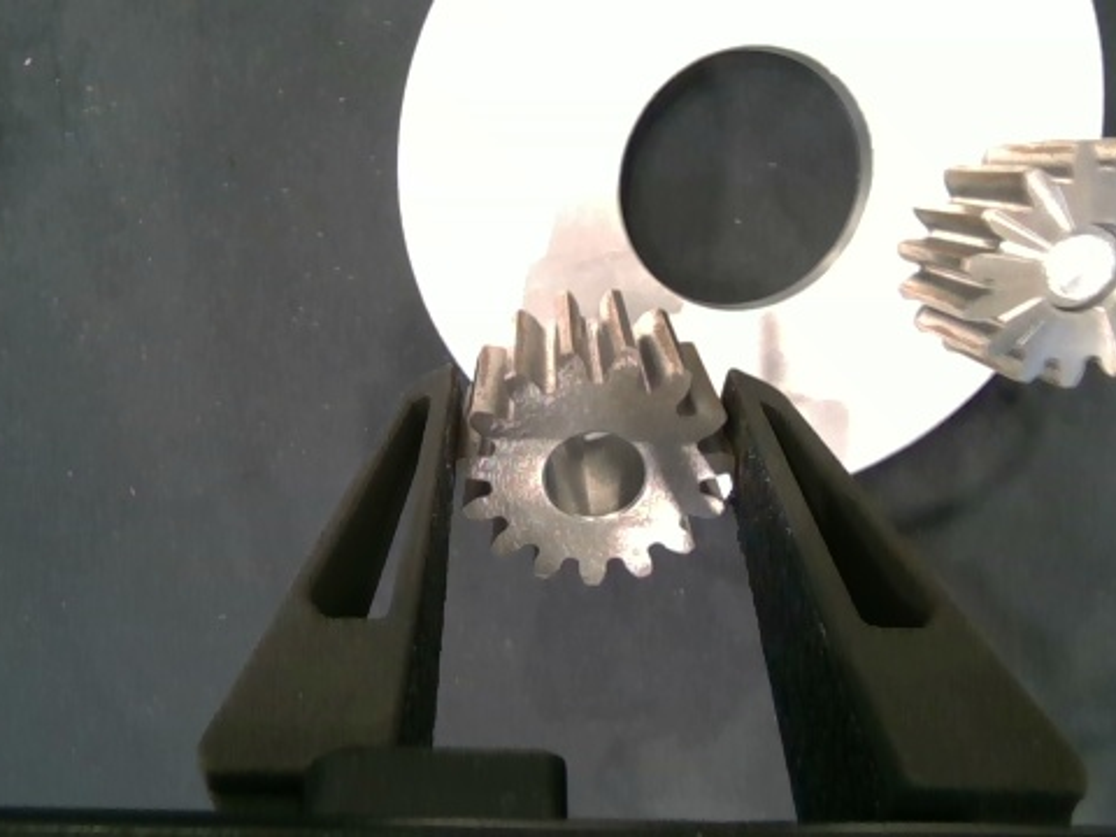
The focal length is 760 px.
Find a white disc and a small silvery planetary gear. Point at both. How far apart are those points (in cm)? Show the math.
White disc: at (961, 77), depth ≈ 14.3 cm
Small silvery planetary gear: at (1054, 254), depth ≈ 12.5 cm
Gap across the image ≈ 3.8 cm
Depth gap = 14.3 − 12.5 = 1.8 cm
Straight-line distance = √(gap across the image² + depth gap²) = √(3.8² + 1.8²) = 4.2 cm
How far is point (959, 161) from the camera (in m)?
0.15
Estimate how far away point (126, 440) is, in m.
0.18
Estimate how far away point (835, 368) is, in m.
0.16
